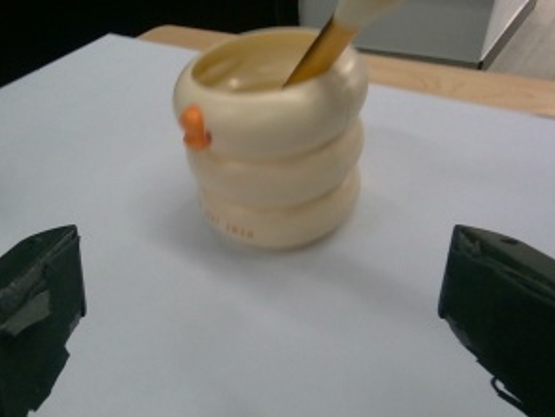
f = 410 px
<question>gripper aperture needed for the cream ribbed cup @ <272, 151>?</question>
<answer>~3.7in</answer>
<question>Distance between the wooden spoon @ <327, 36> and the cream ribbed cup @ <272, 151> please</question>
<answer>~2.1in</answer>
